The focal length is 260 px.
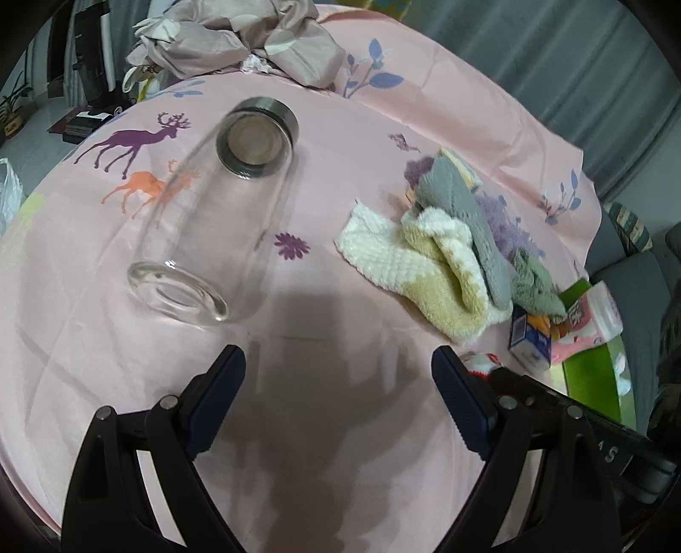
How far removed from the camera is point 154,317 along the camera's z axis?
0.11 m

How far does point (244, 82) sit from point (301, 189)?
250 millimetres

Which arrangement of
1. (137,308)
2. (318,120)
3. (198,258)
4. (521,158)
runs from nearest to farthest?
(137,308), (198,258), (318,120), (521,158)

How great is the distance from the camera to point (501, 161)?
18.44 inches

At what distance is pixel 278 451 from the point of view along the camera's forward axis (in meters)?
0.10

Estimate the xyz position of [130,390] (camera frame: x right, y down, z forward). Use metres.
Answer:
(-0.103, 0.055, 0.087)

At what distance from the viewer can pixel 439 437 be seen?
137 mm

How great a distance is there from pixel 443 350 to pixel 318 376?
0.07 metres

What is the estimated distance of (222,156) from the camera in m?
0.18

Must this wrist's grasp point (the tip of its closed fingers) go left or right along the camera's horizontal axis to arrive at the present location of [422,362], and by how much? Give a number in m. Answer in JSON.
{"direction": "right", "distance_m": 0.055}

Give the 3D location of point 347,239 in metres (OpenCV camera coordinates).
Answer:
(0.004, -0.027, 0.180)

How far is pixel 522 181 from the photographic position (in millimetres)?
478

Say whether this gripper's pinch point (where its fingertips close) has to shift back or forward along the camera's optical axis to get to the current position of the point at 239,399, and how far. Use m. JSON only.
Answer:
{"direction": "back", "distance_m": 0.019}

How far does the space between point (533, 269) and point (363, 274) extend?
0.19 m

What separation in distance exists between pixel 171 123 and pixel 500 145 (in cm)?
60.0

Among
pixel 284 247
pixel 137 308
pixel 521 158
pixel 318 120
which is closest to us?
pixel 137 308

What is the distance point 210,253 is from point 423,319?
152mm

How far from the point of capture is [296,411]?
11.9cm

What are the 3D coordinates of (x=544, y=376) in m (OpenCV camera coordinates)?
(0.225, 0.109, 0.209)

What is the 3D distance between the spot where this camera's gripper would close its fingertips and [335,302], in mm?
37

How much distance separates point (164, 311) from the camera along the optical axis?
4.41 inches

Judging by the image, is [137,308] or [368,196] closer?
[137,308]

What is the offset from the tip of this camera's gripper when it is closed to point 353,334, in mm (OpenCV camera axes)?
(8, -1, 25)

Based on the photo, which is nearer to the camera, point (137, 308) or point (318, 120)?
point (137, 308)

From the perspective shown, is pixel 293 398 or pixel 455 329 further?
pixel 455 329

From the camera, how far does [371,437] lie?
0.12 m

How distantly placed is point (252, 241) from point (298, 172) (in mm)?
90
